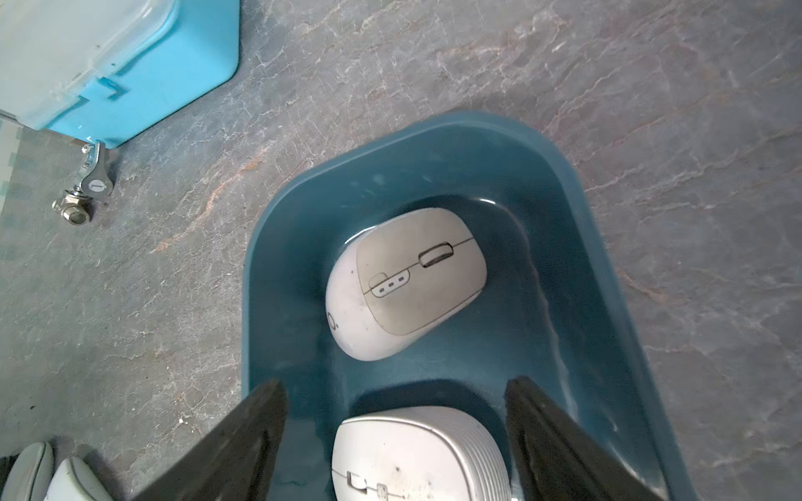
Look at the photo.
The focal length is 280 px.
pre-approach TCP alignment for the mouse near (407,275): right: 0.006 m and up: 0.008 m
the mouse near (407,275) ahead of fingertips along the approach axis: 0.061 m
